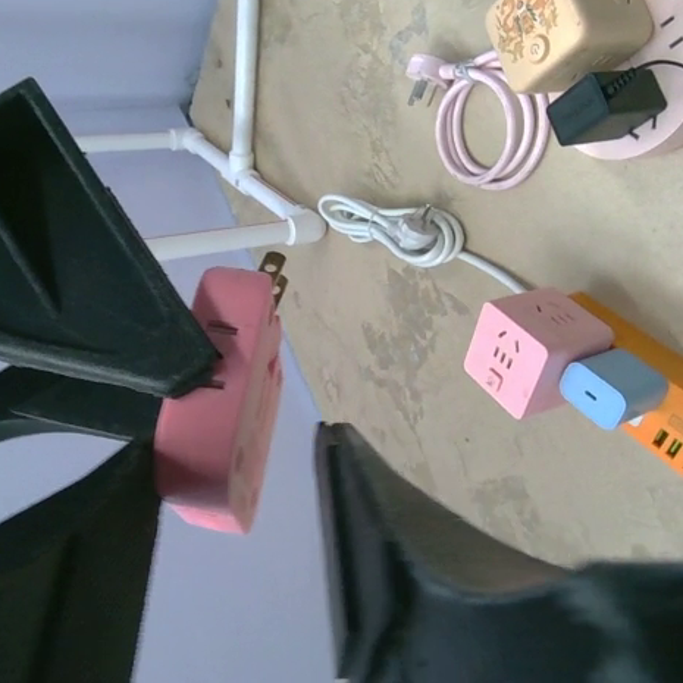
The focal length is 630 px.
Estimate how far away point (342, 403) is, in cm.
78.8
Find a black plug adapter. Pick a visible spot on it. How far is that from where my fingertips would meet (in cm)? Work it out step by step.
Where the fingertips would meet: pixel (250, 439), depth ≈ 14.8 cm
Black plug adapter: pixel (614, 99), depth ≈ 32.6 cm
Ahead = object depth − fingertip depth = 32.6 − 14.8 = 17.8 cm
Right of the fingertips ≈ 18.0 cm
Down from the fingertips ≈ -14.8 cm
Total distance = √(ahead² + right² + down²) = √(17.8² + 18.0² + (-14.8)²) = 29.3 cm
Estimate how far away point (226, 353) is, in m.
0.131
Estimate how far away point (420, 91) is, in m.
0.546
